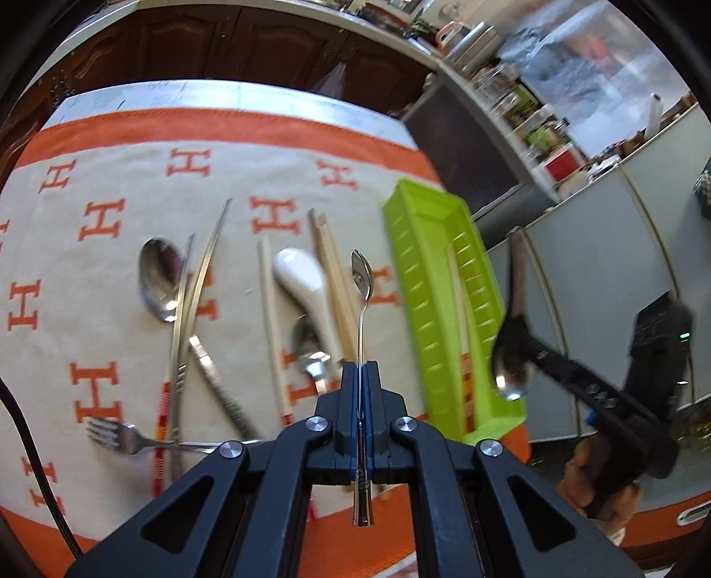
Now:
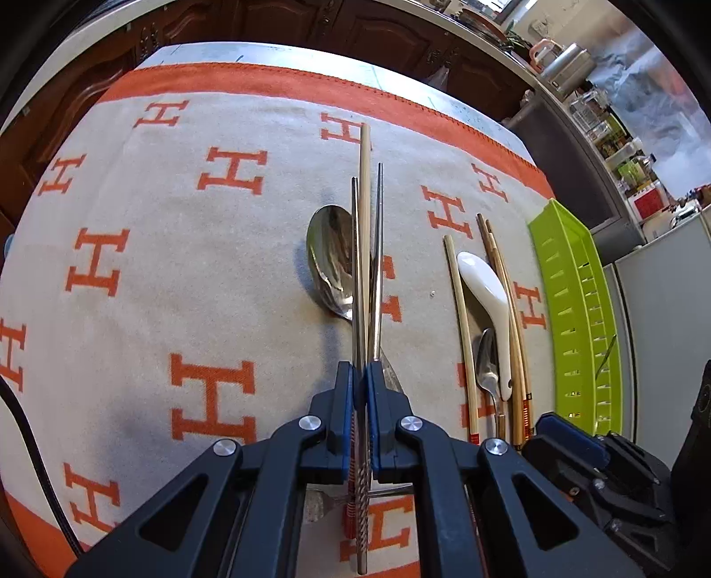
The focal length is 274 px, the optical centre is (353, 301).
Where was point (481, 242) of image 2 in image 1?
[310, 236]
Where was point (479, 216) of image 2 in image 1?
[311, 211]
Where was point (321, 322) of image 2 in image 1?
[156, 327]
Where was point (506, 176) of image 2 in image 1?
[364, 165]
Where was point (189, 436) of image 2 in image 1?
[86, 419]
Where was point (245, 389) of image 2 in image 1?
[113, 381]
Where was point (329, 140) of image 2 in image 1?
[172, 176]
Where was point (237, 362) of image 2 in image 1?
[107, 363]
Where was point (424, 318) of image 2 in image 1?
[240, 313]
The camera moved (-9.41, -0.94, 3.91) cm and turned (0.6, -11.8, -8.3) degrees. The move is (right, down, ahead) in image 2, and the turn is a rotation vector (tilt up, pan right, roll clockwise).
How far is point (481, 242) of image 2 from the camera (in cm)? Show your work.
Match in image 1: (310, 236)
Lens distortion: too large to triangulate
Estimated depth ≈ 22.6 cm
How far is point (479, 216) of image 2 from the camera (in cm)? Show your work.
Match in image 1: (311, 211)
Lens distortion: too large to triangulate
Estimated depth ≈ 23.4 cm
